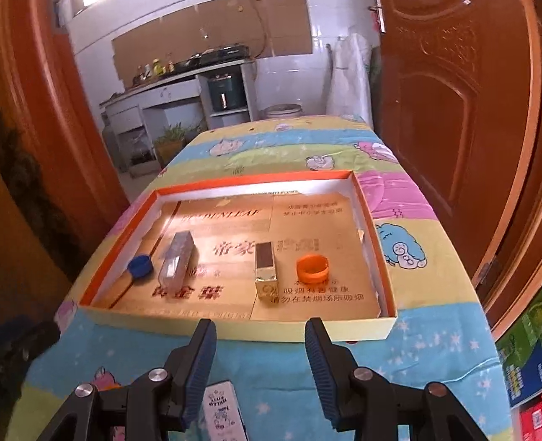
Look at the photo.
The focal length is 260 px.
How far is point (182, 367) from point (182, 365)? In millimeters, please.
1 mm
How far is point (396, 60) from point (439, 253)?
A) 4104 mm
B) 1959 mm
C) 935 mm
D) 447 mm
C
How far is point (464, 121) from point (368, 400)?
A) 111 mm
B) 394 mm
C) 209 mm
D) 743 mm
D
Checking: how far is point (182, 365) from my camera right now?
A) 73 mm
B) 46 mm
A
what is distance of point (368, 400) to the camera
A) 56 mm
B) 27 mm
A
